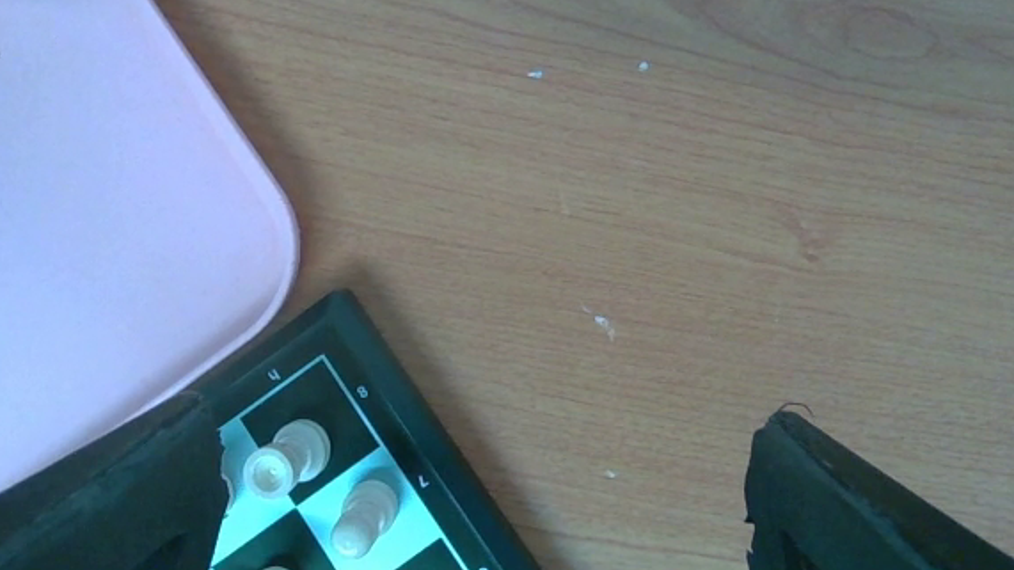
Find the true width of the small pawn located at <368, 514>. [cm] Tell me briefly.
Edge to edge, the small pawn located at <368, 514> spans 1.4 cm.
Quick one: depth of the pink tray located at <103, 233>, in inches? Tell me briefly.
From the viewpoint of this photo, the pink tray located at <103, 233> is 9.4 in away.
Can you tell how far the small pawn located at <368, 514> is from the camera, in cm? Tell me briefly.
The depth of the small pawn located at <368, 514> is 19.0 cm.
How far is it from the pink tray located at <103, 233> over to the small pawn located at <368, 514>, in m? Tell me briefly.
Straight-line distance, the pink tray located at <103, 233> to the small pawn located at <368, 514>: 0.133 m.
